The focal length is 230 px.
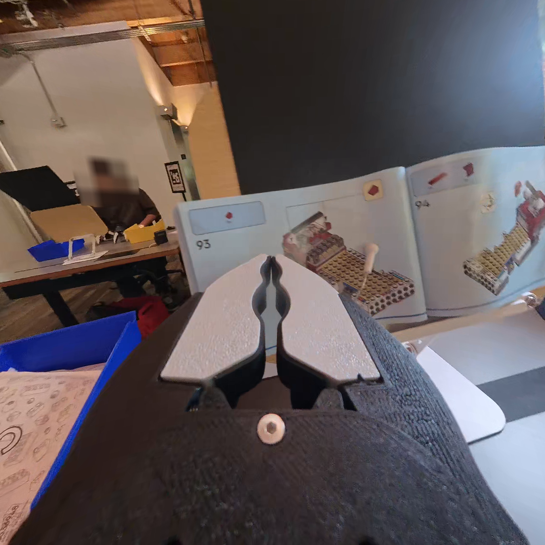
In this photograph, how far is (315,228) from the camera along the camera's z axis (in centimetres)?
18.5

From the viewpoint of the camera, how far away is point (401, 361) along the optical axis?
0.07m

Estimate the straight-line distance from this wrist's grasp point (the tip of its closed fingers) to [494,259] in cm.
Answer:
19.3

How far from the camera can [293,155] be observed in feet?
0.59

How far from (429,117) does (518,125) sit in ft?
0.29

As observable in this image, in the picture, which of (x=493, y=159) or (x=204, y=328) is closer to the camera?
(x=204, y=328)

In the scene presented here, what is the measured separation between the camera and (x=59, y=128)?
340.1cm

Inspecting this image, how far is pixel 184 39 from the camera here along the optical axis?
4.29 m

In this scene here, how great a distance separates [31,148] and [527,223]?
5.36m

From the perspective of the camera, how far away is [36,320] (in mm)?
2302

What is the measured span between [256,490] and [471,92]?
11.78 inches

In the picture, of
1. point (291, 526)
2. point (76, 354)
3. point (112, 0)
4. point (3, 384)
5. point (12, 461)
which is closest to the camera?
point (291, 526)

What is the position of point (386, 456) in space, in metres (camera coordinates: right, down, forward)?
(0.023, 0.037, 0.046)

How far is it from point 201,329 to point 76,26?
506.2 centimetres

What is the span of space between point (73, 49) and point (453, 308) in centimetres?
510.4

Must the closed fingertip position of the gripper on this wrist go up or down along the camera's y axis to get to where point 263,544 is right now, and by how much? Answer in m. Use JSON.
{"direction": "down", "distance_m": 0.052}

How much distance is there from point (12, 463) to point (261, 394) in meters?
0.28

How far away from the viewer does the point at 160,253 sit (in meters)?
1.37

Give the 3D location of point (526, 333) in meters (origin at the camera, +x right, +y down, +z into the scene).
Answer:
(0.408, 0.099, 0.368)

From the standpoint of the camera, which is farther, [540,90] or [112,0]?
[112,0]

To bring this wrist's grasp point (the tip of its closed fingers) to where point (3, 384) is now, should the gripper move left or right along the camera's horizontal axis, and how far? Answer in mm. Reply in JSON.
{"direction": "left", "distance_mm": 364}

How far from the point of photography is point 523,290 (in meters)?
0.21

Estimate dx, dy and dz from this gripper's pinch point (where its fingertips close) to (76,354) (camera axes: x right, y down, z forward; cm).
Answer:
(-34.7, 15.3, 26.0)

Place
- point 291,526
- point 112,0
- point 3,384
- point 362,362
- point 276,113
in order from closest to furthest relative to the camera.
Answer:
1. point 291,526
2. point 362,362
3. point 276,113
4. point 3,384
5. point 112,0

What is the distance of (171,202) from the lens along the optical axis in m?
3.99

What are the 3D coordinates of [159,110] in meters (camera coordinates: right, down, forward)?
(-1.867, -2.673, 3.775)

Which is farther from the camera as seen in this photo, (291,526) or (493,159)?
(493,159)
